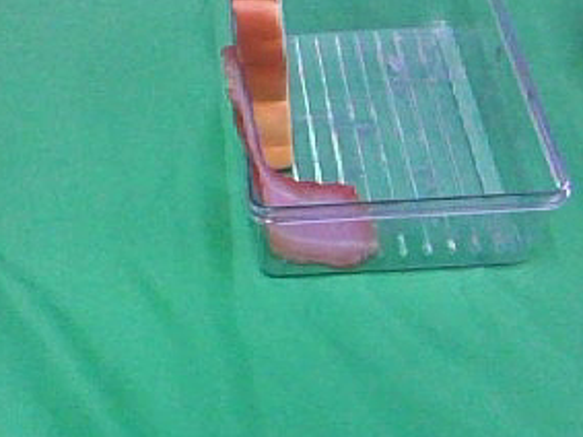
The spot at (69, 147) or the spot at (579, 423): which one is nearer the camera?
=> The spot at (579, 423).
From where the camera is, is the spot at (338, 56) the more distant one compared to the spot at (252, 266)? Yes or no?
=> Yes.
Depth of the spot at (433, 433) from the viewer (mm)?
=> About 407 millimetres.
Please tell me the depth of the spot at (132, 334) as seen from the camera. I need it in mm.
=> About 432 millimetres.
what is distance of the spot at (456, 203) to the camera
I need it in mm.
=> About 428 millimetres.
What's the straight distance from the spot at (433, 433) over to the spot at (456, 203) (mm)?
=> About 94 millimetres.
